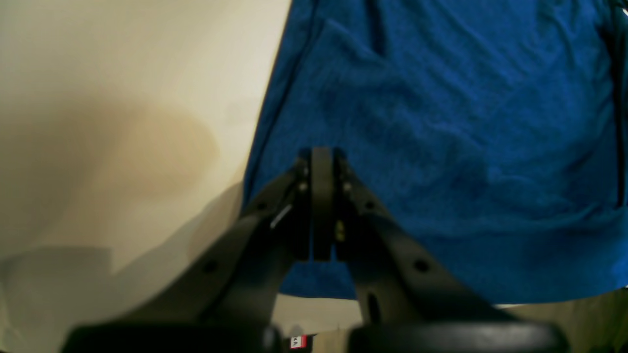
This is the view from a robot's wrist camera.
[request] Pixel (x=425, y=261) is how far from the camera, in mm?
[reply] 64 mm
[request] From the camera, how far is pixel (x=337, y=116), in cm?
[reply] 17 cm
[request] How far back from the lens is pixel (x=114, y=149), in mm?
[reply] 132 mm
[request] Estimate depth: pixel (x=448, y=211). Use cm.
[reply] 20 cm
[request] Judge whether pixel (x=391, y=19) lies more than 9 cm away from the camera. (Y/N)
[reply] Y
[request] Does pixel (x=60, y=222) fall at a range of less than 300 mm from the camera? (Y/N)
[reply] Y
